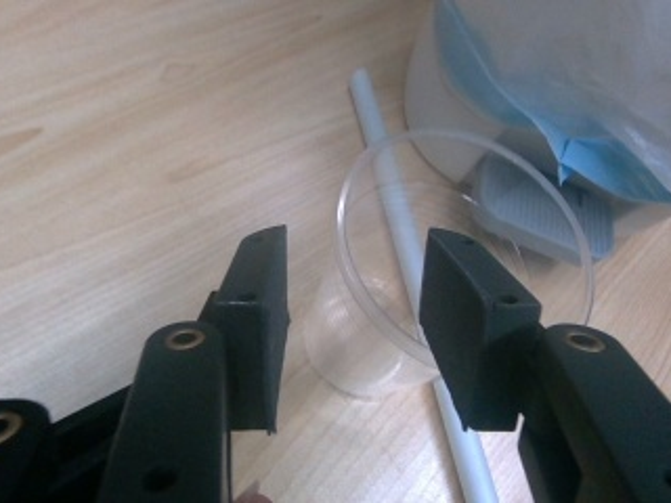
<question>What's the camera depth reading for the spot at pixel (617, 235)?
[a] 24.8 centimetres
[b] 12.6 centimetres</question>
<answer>[a]</answer>
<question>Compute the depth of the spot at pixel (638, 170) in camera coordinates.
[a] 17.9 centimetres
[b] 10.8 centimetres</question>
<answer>[a]</answer>
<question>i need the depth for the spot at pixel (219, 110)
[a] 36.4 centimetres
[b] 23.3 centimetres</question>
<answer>[b]</answer>
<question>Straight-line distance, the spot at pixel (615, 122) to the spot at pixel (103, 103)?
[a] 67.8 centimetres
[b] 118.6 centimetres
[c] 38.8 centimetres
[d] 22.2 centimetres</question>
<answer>[d]</answer>
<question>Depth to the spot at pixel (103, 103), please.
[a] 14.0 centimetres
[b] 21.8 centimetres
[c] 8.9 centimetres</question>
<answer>[b]</answer>
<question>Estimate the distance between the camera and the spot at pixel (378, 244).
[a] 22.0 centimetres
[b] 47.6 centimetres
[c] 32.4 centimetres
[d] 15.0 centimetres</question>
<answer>[a]</answer>
